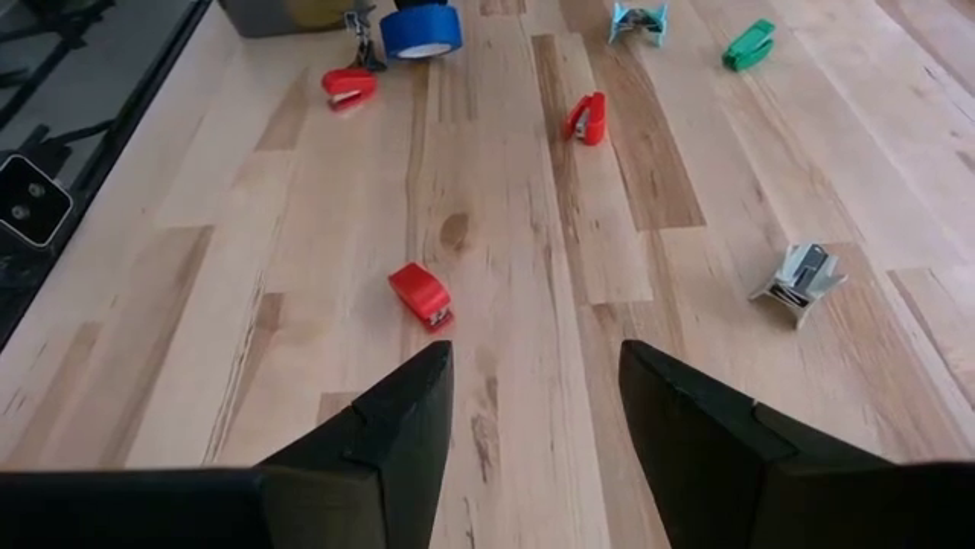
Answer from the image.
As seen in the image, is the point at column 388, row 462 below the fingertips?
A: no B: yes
B
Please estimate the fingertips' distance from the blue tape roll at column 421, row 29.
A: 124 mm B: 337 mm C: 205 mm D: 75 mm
B
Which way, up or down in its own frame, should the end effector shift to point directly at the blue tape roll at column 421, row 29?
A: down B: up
B
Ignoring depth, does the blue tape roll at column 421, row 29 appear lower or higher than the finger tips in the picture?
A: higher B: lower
A
